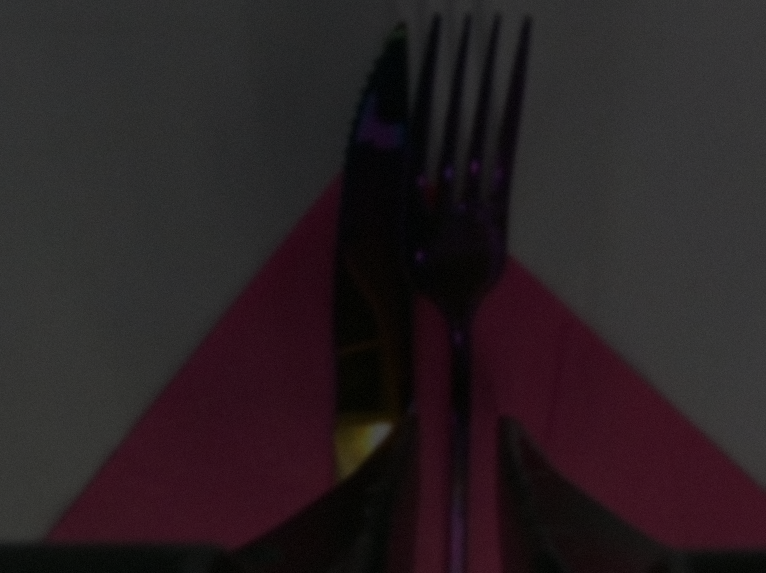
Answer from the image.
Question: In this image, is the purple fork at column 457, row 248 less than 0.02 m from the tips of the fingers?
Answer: No.

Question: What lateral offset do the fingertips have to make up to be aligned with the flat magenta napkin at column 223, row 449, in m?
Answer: 0.057 m left.

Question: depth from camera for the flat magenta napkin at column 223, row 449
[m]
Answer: Approximately 0.161 m.

